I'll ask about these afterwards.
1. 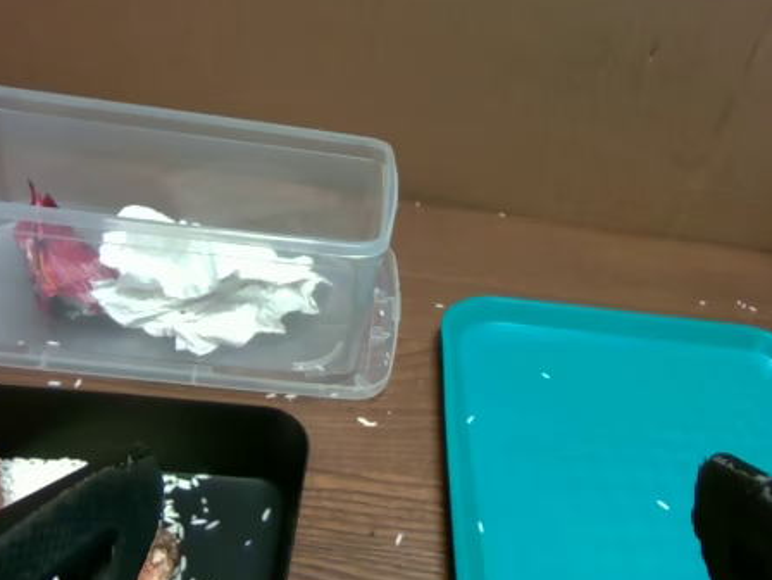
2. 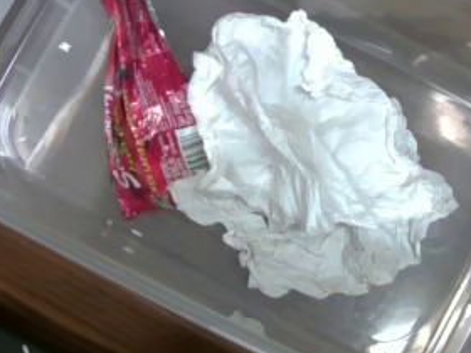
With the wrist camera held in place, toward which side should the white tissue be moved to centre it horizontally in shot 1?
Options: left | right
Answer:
right
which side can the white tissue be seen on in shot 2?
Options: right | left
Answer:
right
